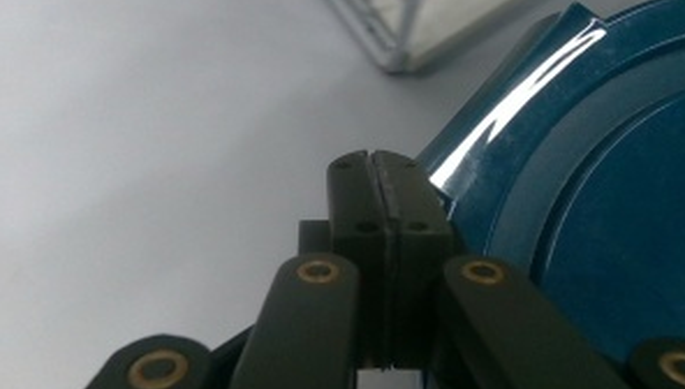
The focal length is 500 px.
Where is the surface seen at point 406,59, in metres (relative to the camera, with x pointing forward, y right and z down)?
(0.167, 0.021, -0.044)

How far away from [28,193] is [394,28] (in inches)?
5.04

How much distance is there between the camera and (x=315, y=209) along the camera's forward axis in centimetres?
16.1

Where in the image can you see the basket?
(392, 1)

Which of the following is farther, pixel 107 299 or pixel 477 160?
pixel 107 299

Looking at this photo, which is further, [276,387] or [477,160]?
[477,160]

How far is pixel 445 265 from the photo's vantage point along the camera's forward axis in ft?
0.27

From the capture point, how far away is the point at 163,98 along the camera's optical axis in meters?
0.17

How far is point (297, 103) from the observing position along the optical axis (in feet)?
0.55

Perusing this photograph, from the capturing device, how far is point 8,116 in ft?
0.54

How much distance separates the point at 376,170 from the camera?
11.6 centimetres

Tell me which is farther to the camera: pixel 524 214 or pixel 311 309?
pixel 524 214

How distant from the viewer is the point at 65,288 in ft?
0.50

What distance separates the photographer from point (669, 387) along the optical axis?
5.8 cm

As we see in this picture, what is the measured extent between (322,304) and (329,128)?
10.2cm

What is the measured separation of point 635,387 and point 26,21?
0.650ft

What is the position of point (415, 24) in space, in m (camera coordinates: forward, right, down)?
(0.162, 0.023, -0.054)

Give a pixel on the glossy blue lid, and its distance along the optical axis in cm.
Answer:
[681,197], 10.4 cm

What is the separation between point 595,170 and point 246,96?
10.9cm
